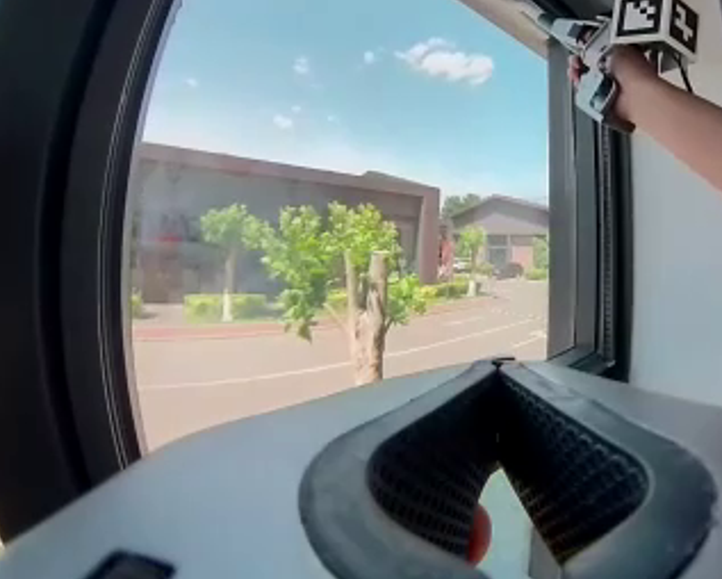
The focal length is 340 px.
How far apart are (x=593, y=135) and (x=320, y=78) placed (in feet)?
2.00

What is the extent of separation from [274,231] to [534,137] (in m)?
0.52

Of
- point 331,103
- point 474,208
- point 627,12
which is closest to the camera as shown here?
point 627,12

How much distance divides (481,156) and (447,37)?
20.7 cm

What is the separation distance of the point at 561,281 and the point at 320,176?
586mm

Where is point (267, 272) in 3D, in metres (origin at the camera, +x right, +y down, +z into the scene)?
(-0.103, -0.017, 0.406)

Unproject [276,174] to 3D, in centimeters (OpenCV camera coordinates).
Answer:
(-9.7, -12.1, 38.4)

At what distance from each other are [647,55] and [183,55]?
1.669 feet

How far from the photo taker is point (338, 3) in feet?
1.17

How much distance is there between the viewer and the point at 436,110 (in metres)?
0.46

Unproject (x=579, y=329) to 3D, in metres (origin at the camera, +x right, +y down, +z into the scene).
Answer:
(0.478, 0.115, 0.692)

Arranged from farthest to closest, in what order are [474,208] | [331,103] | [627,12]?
[474,208], [331,103], [627,12]

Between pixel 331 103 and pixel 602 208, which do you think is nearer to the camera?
pixel 331 103

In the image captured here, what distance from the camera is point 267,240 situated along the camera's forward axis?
1.303 feet

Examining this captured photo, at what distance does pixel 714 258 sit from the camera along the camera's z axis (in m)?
0.45

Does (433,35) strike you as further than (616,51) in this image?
Yes

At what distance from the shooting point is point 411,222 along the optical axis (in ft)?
1.58

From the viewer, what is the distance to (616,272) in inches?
24.43

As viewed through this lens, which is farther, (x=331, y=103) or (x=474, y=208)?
(x=474, y=208)

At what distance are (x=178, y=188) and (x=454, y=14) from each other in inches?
18.59

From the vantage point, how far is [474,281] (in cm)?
56.2

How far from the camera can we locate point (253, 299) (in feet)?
1.33

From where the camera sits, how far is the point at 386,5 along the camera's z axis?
15.10 inches
